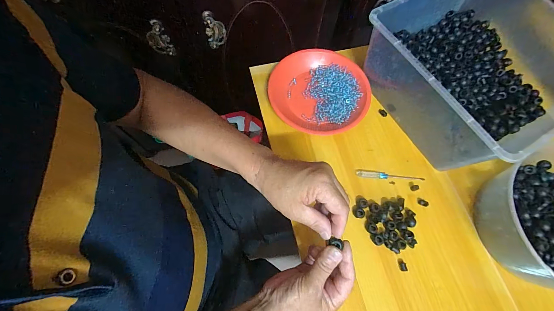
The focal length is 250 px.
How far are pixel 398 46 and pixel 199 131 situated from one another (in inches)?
12.98

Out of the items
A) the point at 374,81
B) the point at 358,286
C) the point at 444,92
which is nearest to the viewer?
the point at 444,92

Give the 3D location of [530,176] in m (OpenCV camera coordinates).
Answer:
(0.428, 0.036, 0.422)

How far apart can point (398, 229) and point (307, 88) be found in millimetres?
317

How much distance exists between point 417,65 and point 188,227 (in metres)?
0.416

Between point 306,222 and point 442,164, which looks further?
point 442,164

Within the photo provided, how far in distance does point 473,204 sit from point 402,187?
0.412ft

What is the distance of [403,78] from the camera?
43.9 centimetres

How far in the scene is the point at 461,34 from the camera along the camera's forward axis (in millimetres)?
531

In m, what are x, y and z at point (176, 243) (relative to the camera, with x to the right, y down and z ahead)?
(-0.131, 0.115, 0.324)

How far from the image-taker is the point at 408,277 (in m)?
0.401

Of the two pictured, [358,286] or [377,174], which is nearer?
[358,286]

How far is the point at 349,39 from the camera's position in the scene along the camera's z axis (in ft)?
2.003

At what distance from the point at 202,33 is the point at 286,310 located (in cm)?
53.0

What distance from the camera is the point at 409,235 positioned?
0.414 m

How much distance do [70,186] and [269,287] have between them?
0.829ft

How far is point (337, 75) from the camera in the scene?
0.524 m

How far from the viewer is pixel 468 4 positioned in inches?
21.78

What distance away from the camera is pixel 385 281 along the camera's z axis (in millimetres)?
399

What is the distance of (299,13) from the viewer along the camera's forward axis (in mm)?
536

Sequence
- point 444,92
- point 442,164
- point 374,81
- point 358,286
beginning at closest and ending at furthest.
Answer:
1. point 444,92
2. point 358,286
3. point 442,164
4. point 374,81

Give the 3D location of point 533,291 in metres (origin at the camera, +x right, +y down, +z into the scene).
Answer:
(0.414, 0.220, 0.403)

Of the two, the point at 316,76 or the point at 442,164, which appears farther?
the point at 316,76
